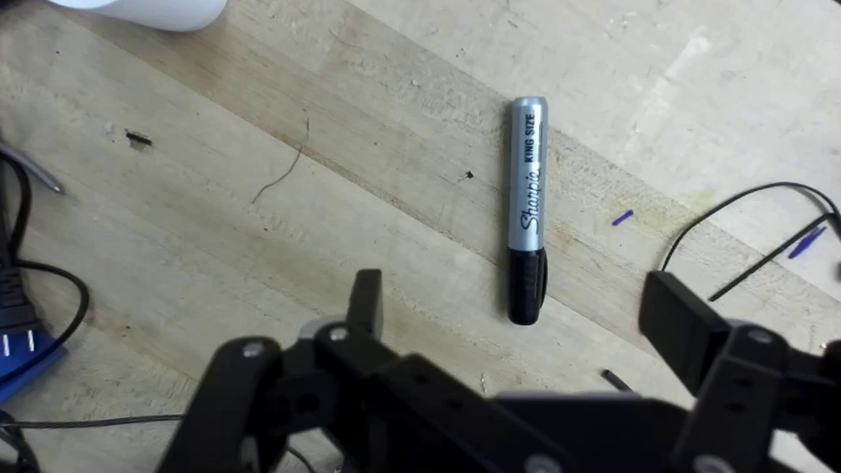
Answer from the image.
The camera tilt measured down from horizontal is 76°.
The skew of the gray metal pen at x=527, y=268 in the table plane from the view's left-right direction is 87°.
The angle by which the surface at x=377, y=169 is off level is 0°.
